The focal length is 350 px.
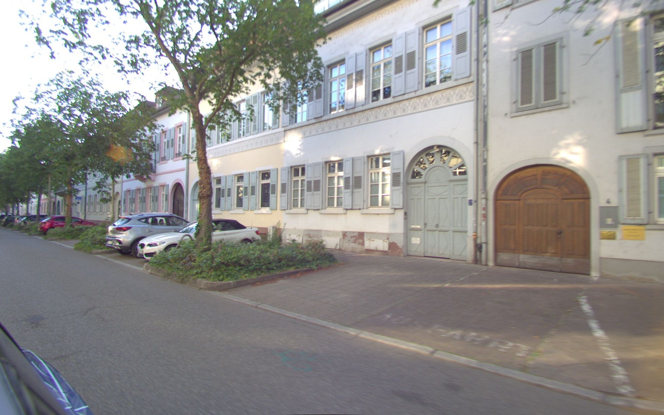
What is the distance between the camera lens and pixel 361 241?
13002mm

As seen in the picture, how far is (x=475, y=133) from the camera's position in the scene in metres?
10.2

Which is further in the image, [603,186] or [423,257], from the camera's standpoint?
[423,257]

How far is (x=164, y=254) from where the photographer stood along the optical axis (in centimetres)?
1019

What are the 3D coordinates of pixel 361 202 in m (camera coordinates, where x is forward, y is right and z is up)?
(13.04, 1.30, 0.14)

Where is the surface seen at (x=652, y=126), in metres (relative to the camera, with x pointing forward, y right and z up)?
(7.58, 7.16, 1.71)

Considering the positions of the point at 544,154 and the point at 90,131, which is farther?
the point at 90,131

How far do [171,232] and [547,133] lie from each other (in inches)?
465

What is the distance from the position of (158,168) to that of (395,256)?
22.2m

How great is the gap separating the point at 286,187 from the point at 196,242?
549 cm

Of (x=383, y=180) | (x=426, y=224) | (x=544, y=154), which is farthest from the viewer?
(x=383, y=180)

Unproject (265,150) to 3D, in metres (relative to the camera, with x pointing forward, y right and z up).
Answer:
(17.42, -3.11, 2.73)

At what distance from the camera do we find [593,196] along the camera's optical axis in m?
8.39

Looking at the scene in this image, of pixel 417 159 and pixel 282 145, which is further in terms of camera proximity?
pixel 282 145

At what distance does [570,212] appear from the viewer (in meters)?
8.73

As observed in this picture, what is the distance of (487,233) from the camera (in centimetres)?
982

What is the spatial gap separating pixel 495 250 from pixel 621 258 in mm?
2728

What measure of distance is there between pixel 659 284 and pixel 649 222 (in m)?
1.31

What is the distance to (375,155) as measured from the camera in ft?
42.4

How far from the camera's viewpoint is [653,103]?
300 inches

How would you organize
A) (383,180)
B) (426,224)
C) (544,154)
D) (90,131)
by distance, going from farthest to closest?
1. (90,131)
2. (383,180)
3. (426,224)
4. (544,154)

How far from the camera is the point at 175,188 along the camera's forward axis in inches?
992

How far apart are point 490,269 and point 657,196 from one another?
3.76m
